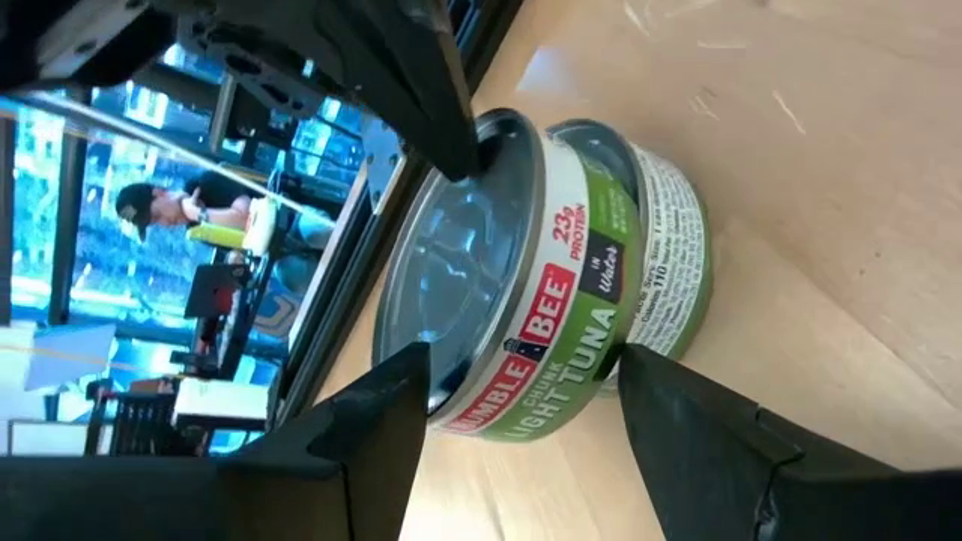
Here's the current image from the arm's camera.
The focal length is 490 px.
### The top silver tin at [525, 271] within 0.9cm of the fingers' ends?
nope

